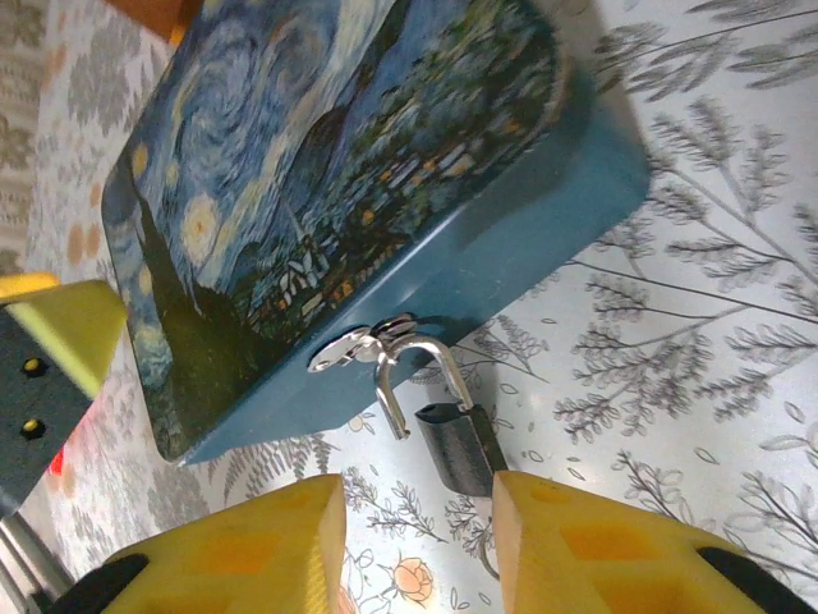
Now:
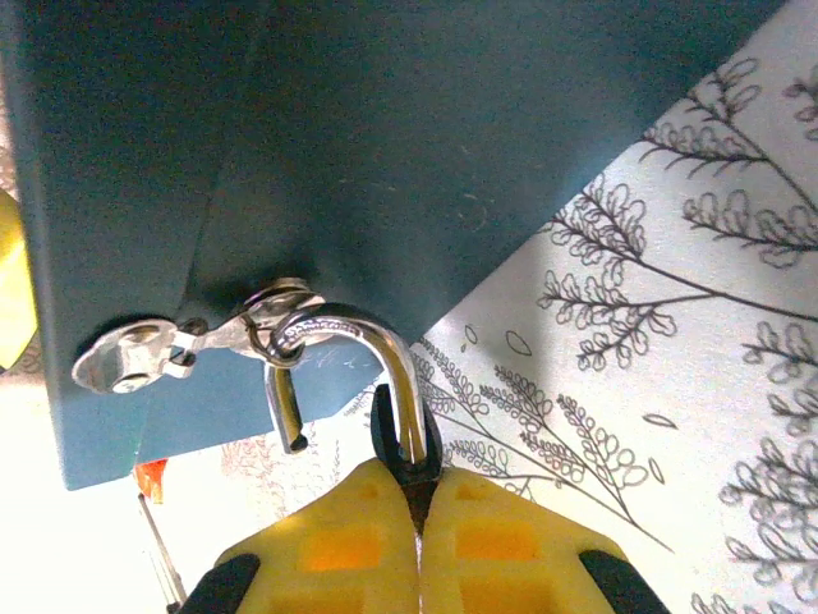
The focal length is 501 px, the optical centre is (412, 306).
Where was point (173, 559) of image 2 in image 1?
[46, 542]
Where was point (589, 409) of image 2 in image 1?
[514, 320]
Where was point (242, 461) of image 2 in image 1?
hidden
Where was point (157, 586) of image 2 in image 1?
[0, 587]
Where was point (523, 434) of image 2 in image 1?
[475, 339]
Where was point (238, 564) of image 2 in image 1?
on the gripper
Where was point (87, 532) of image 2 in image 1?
out of view
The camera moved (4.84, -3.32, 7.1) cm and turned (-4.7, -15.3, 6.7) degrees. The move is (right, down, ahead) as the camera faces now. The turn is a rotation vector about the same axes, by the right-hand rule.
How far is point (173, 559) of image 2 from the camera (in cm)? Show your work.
Match in image 1: (46, 542)
Lens distortion: small
With the camera's turn undone = (46, 542) rotated by (4.7, 15.3, -6.7) degrees = (251, 494)
Parallax in x = 251 - 173 = 78 px
Pixels from centre = 251 - 412 = -161 px
Depth = (focal length · move right - pixels from centre · move ahead) / parallax = (501 · 4.84 - (-161) · 7.1) / 78 = (2424.84 - (-1143.1)) / 78 = 3567.94 / 78 = 45.7 cm
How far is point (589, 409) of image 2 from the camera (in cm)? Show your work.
Match in image 1: (514, 320)
Lens distortion: small
With the camera's turn undone = (514, 320) rotated by (4.7, 15.3, -6.7) degrees = (664, 256)
Parallax in y = 256 - 409 = -153 px
Pixels from centre = 256 - 306 = -50 px
Depth = (focal length · move down - pixels from centre · move ahead) / parallax = (501 · (-3.32) - (-50) · 7.1) / (-153) = (-1663.32 - (-355)) / (-153) = -1308.32 / (-153) = 8.6 cm
